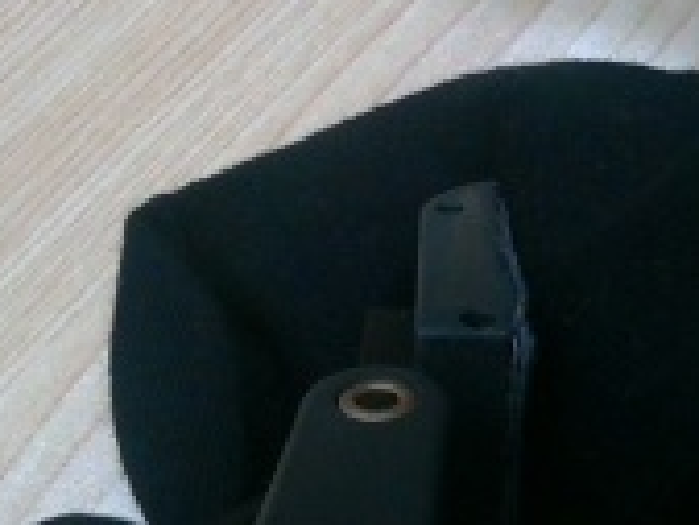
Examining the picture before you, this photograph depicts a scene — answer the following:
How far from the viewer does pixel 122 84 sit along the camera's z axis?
0.503 feet

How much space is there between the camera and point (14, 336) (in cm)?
14.0

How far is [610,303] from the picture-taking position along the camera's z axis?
0.262 feet

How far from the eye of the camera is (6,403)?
13.6 centimetres

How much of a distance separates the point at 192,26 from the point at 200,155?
0.026 meters

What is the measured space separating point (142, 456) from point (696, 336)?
0.060m

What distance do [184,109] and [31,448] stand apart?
5.6 cm

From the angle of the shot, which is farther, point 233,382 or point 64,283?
point 64,283

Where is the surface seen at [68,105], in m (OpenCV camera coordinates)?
(-0.047, -0.027, 0.155)

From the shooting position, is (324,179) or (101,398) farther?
(101,398)

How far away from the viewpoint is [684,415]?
0.072m

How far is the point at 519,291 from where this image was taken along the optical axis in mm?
84

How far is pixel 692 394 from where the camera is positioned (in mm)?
72

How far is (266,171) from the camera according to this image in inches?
4.56

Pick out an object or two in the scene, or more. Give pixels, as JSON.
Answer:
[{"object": "cloth", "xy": [643, 233]}]

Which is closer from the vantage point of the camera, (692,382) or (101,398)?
(692,382)

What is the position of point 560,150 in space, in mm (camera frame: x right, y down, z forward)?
(23, -12, 96)

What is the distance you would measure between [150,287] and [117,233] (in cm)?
3.3
